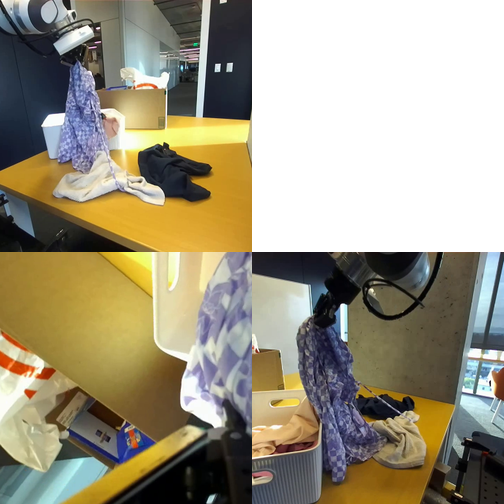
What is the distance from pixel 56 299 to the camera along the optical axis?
0.63 metres

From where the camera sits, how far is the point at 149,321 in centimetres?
69.3

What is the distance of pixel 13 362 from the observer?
2.012 feet

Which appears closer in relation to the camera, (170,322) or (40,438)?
(170,322)

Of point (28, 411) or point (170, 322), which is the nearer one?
point (170, 322)

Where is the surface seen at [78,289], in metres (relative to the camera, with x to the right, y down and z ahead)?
(-0.088, -0.170, 0.658)

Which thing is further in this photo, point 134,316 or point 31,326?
point 134,316

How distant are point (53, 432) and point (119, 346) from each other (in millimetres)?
207

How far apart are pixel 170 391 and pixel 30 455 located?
28.6 centimetres

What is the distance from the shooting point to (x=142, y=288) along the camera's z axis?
0.72 metres

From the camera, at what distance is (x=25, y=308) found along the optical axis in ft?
1.99

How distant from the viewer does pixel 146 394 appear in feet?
2.06

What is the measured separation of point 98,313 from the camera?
0.65 metres

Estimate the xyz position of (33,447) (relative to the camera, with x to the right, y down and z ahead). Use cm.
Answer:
(-16.4, 12.8, 62.1)

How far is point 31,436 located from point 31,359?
14.1 cm

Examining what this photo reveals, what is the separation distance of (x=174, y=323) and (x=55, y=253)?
0.935 ft

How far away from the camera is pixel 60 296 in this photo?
63.9cm

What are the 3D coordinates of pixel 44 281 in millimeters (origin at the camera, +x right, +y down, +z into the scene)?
(-146, -178, 639)

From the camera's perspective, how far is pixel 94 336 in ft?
2.07

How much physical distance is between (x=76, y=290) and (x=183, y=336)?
235 millimetres

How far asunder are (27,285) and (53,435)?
0.909 feet
